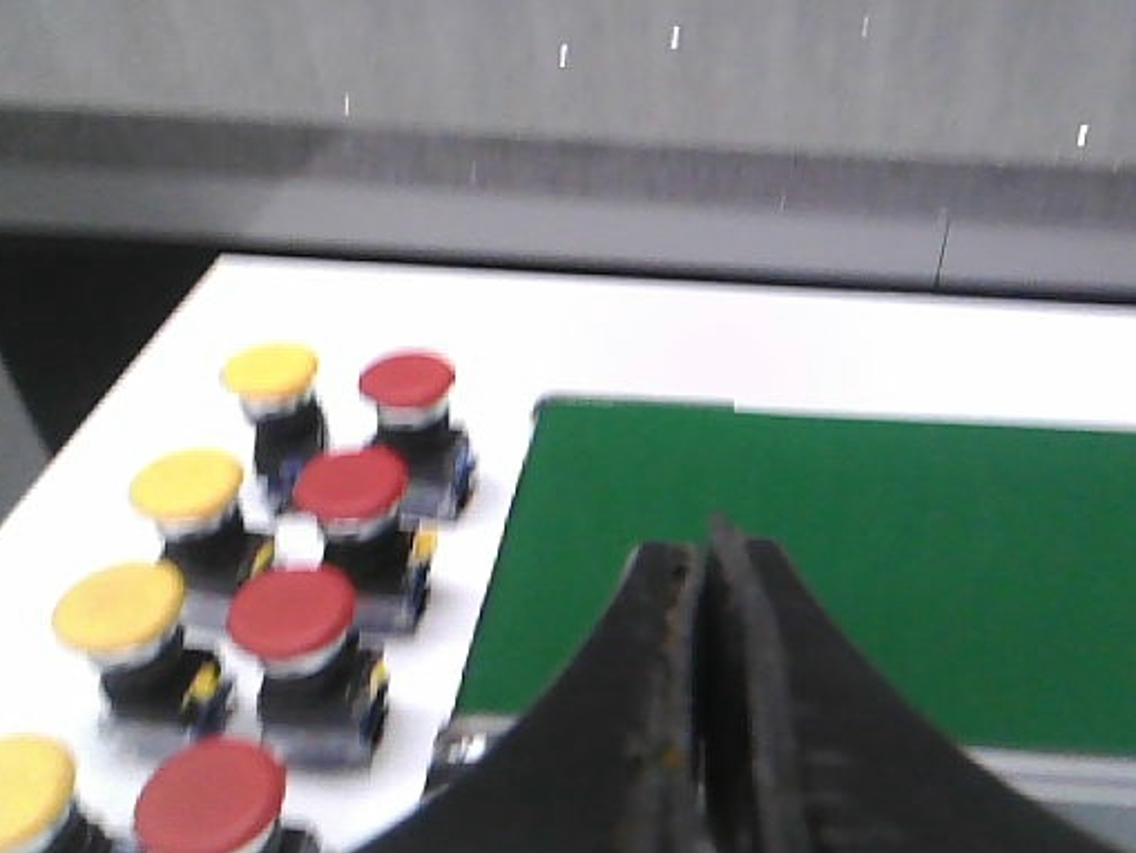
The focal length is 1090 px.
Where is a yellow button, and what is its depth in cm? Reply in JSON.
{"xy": [126, 606], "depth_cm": 34.7}
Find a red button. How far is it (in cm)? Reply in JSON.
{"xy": [210, 800], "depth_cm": 29.8}
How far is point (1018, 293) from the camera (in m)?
0.62
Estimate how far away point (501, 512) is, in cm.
48.1
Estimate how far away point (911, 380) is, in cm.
55.9
